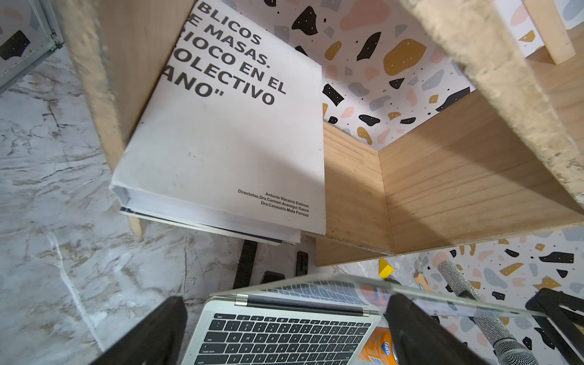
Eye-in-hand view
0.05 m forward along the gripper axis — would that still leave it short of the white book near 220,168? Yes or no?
Yes.
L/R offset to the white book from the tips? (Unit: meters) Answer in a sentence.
Relative to the jaws, the side-to-side position of the white book is 0.050 m to the left.
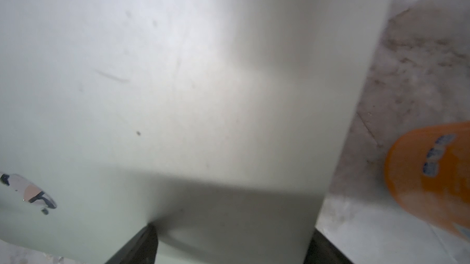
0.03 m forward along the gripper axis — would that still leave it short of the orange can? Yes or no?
No.
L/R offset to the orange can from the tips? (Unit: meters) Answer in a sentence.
Relative to the jaws, the side-to-side position of the orange can is 0.112 m to the right.
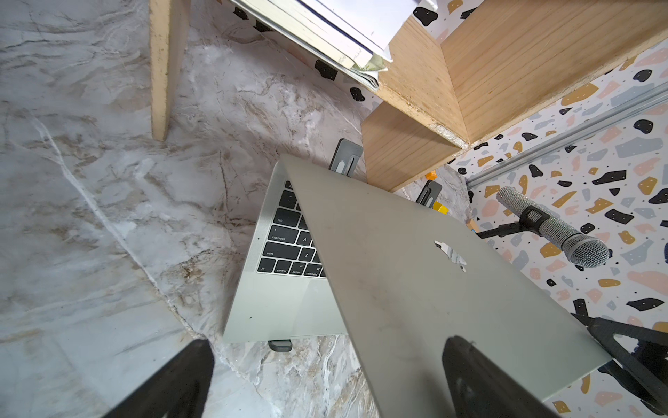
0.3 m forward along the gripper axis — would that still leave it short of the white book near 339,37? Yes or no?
No.
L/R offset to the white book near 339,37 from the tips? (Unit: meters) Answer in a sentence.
Relative to the jaws, the side-to-side position of the white book near 339,37 is 0.007 m to the right.
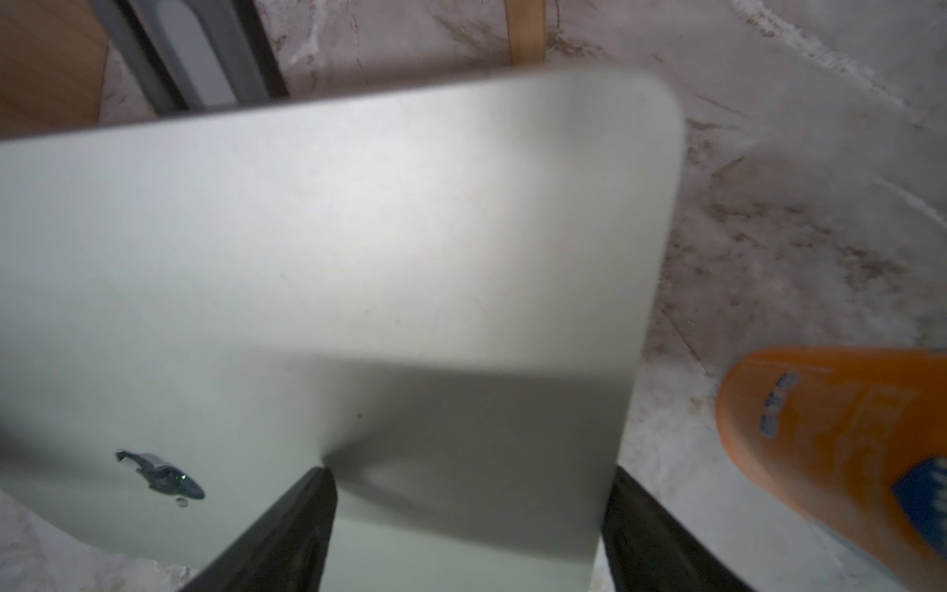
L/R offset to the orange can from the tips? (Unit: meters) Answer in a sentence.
Relative to the jaws, the side-to-side position of the orange can is 0.110 m to the right.
